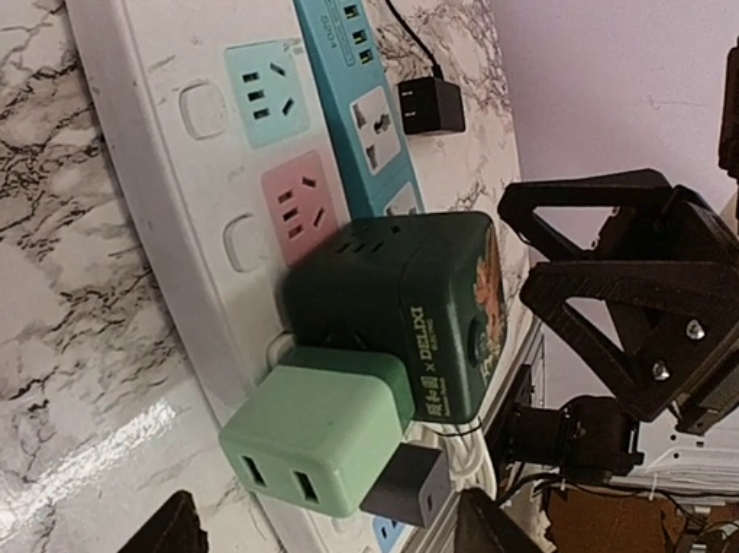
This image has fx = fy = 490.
If this photo were mirrored by mistake, on which side of the black plug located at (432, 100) would the white power strip located at (184, 20) appear, right or left?
=> right
Which way should the wrist shift in the image, right or left, to go from hovering above the black plug to hovering above the white power strip located at (184, 20)?
=> left
If an ultrasonic sensor beside the lens pinged both, which echo would return first: the white power strip located at (184, 20) or the blue power strip located at (364, 122)?
=> the white power strip
To make 'the black plug is ___ the camera than the white power strip located at (184, 20)' false, which would you put in the blank, farther from or closer to?
=> closer to
